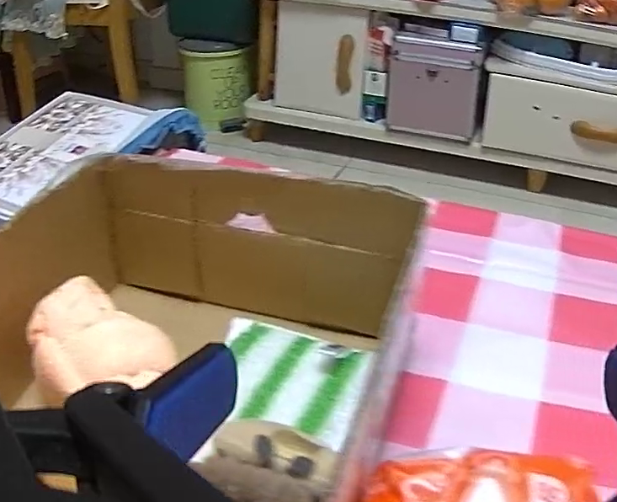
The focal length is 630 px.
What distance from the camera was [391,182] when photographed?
4.732 ft

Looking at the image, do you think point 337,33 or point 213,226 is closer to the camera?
point 213,226

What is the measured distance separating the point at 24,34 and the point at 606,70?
1.52 meters

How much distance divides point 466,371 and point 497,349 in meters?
0.03

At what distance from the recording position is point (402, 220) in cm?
32.8

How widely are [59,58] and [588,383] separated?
2025 mm

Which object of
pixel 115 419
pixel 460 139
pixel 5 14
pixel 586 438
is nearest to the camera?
pixel 115 419

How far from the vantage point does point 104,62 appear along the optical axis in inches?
78.99

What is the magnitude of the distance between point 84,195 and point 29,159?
28.6 centimetres

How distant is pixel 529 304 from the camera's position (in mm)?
403

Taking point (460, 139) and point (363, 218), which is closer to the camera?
point (363, 218)

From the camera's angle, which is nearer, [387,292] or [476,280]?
[387,292]

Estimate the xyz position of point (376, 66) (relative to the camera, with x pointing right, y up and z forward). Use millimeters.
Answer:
(150, 424, 1400)

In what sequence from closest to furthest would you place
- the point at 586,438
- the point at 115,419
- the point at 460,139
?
the point at 115,419, the point at 586,438, the point at 460,139

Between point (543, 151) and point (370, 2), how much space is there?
506 millimetres

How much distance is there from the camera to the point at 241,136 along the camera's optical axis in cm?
167.4

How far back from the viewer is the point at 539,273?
16.97 inches

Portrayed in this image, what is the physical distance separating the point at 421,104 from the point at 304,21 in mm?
347

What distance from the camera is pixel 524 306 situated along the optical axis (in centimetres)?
40.3

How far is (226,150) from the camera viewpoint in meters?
1.63

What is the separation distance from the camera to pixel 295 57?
1480 mm

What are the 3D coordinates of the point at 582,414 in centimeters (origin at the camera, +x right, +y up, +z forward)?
(15.0, -9.4, 32.0)

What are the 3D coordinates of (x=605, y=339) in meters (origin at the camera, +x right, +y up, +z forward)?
(0.188, -0.060, 0.370)
